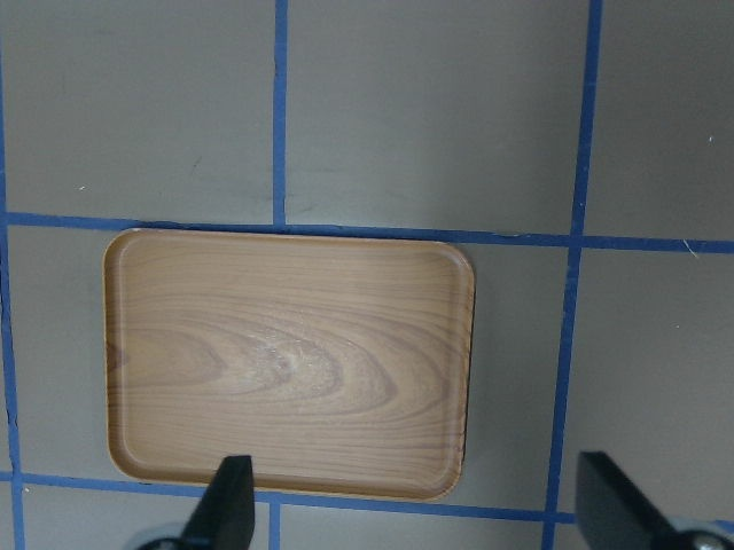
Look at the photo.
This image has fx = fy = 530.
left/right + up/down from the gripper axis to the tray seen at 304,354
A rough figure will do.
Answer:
0.07 metres left, then 0.04 metres down
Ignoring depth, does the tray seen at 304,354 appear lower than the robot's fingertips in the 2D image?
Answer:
no
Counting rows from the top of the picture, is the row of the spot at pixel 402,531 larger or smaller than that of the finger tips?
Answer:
larger
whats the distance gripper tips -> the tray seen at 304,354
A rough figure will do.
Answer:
0.31 metres
